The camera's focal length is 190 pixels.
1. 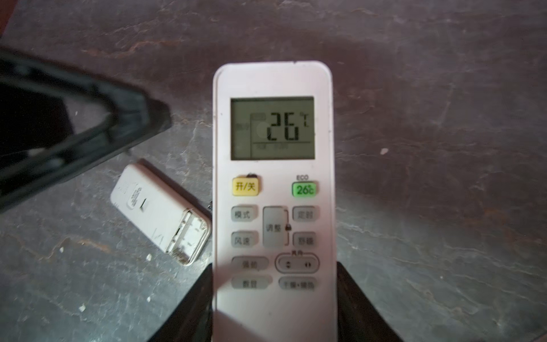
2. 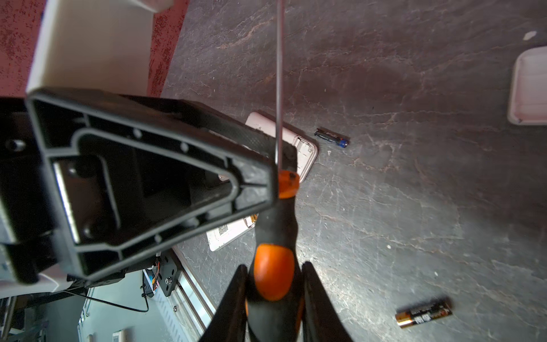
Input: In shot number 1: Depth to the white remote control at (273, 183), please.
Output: 3.3in
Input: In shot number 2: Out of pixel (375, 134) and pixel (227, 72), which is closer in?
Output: Pixel (375, 134)
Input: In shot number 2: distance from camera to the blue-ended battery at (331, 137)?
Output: 9.1in
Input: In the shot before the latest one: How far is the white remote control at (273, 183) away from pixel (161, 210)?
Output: 7.2in
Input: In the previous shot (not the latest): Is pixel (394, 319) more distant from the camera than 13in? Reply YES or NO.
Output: NO
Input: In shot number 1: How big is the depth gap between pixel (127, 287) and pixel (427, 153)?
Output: 2.2in
